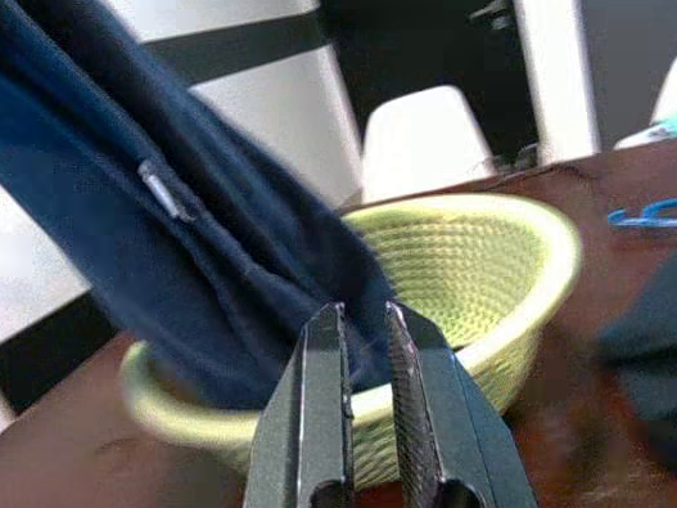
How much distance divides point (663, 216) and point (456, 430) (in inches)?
18.51

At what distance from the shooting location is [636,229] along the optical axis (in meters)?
0.454

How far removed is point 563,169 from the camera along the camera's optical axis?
68.7cm

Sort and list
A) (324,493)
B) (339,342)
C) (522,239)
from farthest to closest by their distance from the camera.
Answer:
1. (522,239)
2. (339,342)
3. (324,493)

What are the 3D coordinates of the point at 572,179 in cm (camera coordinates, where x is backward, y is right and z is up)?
(-63.6, 28.1, 9.0)

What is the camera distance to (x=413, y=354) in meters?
0.087

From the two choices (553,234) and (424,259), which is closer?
(553,234)

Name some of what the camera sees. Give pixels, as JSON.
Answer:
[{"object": "small blue hanger", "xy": [654, 214]}]

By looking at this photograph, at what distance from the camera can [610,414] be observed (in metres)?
0.266

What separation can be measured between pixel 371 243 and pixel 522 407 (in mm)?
205

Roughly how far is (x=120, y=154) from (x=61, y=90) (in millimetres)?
33

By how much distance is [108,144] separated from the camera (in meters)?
0.222

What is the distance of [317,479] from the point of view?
0.215 ft

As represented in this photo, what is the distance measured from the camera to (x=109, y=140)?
0.720 feet

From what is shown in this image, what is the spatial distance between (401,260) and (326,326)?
357mm

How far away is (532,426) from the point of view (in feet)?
0.897

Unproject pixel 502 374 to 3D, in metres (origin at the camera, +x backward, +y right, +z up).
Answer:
(-0.256, 0.080, -0.059)

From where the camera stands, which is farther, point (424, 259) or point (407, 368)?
point (424, 259)
